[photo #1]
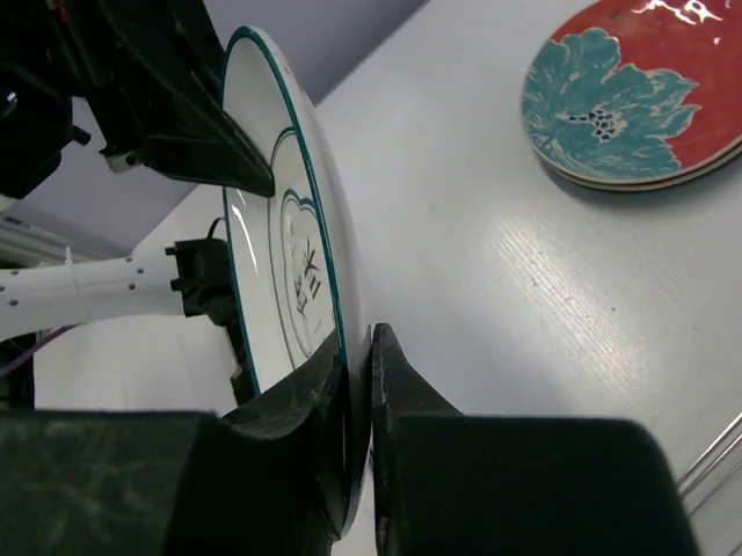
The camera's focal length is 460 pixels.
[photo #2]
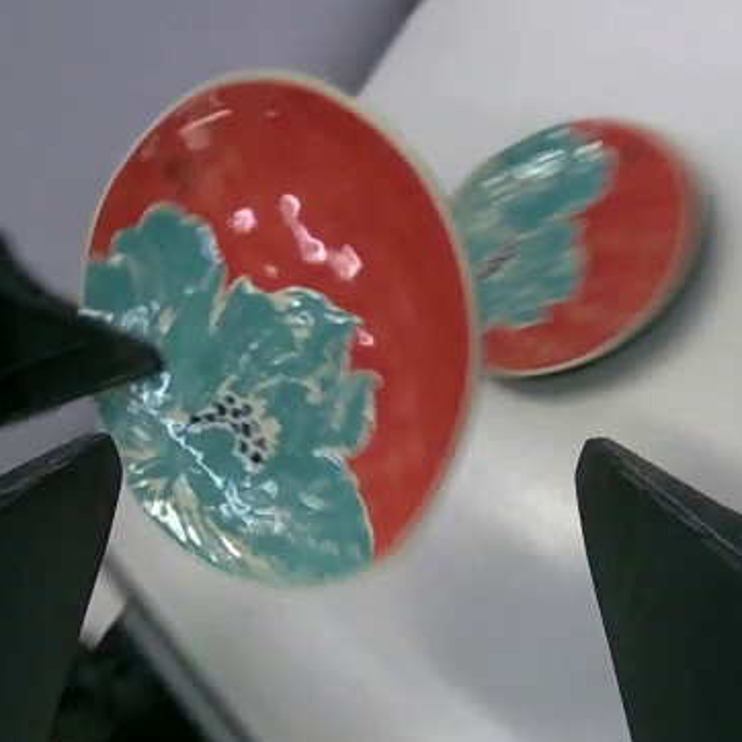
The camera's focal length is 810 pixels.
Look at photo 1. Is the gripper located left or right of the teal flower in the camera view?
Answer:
Left.
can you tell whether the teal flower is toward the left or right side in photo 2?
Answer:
Left.
